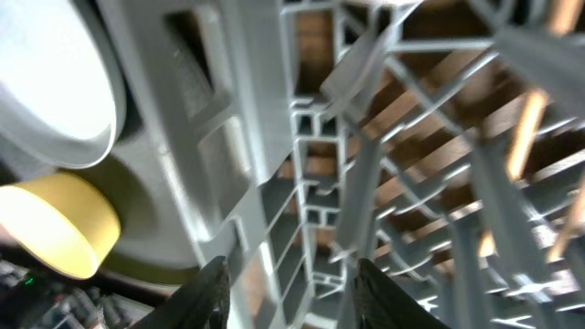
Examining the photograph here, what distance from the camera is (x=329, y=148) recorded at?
18.6 centimetres

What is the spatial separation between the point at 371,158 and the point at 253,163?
0.185ft

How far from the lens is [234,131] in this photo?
0.393ft

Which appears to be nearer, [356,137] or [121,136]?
[356,137]

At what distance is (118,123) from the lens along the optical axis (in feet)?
0.703

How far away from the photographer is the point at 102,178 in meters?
0.293

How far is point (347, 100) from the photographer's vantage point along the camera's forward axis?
71 mm

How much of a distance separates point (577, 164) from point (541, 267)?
0.094 metres

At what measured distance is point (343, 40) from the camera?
138mm

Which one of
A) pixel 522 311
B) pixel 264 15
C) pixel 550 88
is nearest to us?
pixel 550 88

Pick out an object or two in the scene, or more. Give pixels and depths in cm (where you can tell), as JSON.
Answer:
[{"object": "bowl", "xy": [55, 224]}, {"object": "plate", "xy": [46, 82], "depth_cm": 24.5}]

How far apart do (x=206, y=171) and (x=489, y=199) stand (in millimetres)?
107

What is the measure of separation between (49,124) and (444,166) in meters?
0.331

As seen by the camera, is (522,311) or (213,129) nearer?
(213,129)

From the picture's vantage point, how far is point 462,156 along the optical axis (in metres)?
0.152

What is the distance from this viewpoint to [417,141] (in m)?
0.165

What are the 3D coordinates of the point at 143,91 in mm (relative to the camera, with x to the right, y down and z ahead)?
(-40, -20, 81)

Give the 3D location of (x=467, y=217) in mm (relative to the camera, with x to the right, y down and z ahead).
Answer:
(105, 32, 173)
